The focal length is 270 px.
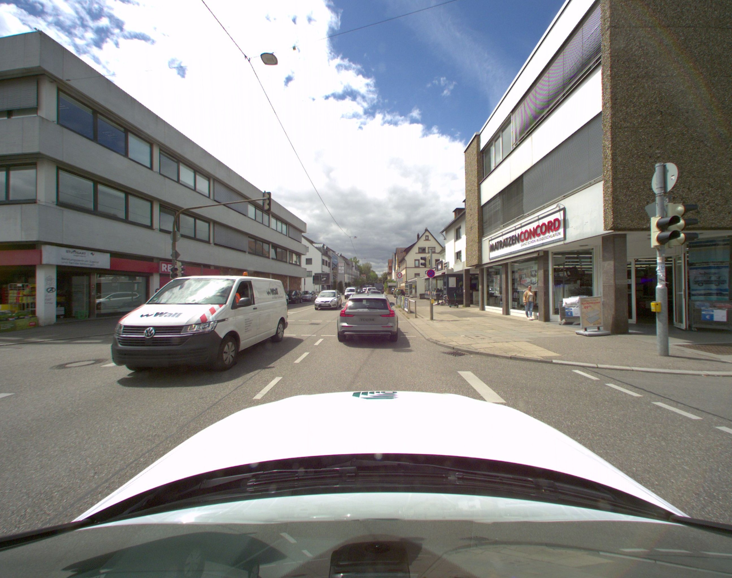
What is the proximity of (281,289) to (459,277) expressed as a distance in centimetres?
1882

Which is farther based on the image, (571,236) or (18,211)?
(18,211)

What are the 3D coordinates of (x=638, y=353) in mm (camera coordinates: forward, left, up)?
(5670, -5529, -1360)

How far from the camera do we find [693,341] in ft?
21.7

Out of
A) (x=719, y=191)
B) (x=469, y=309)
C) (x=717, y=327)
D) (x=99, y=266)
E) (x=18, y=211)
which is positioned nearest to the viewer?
(x=719, y=191)

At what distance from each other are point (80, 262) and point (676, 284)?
76.6 feet

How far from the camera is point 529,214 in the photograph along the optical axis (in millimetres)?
11474

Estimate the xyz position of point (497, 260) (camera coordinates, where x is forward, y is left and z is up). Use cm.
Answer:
(1503, -692, 146)

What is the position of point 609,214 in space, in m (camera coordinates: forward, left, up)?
(7.27, -6.32, 1.91)

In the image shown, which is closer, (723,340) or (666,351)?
(666,351)

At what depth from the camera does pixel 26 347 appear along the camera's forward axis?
321 inches

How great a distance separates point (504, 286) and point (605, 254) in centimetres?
644

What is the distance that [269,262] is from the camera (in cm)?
3153

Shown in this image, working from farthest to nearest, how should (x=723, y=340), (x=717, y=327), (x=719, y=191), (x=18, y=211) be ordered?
(x=18, y=211)
(x=717, y=327)
(x=719, y=191)
(x=723, y=340)

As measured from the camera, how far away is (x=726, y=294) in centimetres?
829

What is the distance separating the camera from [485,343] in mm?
7292

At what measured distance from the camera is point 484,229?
54.1ft

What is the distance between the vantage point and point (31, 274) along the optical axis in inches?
575

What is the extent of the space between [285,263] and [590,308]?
33.3 meters

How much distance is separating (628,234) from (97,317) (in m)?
23.2

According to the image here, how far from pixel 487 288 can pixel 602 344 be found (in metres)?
11.3

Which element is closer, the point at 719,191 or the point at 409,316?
the point at 719,191

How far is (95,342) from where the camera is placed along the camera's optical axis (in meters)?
8.91
